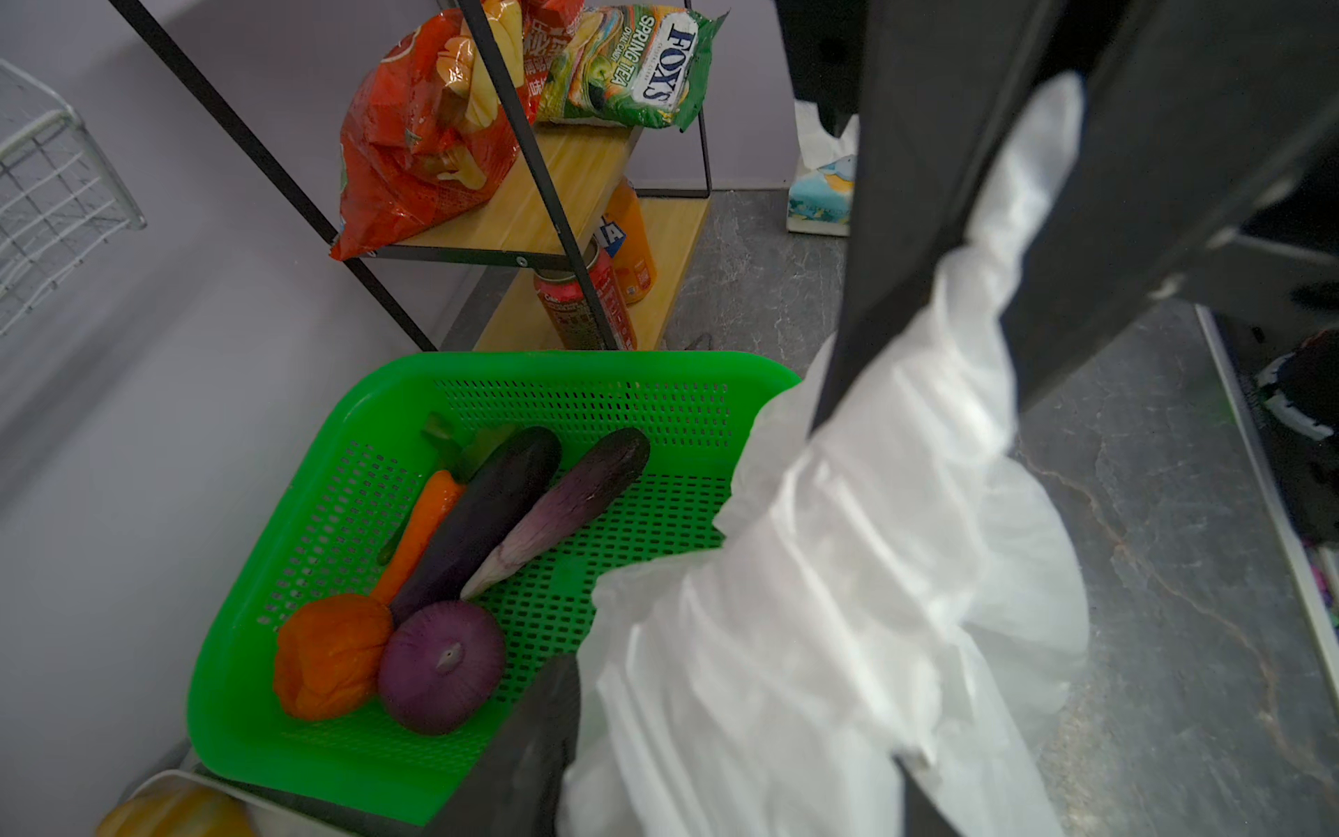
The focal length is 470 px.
Q: How far should the jaws open to grab the orange round vegetable at (337, 632)?
A: around 6.1cm
Q: distance camera the green basket
A: around 34.5cm
Q: Which has the lower depth value, the purple onion or the carrot at (439, 495)?
A: the purple onion
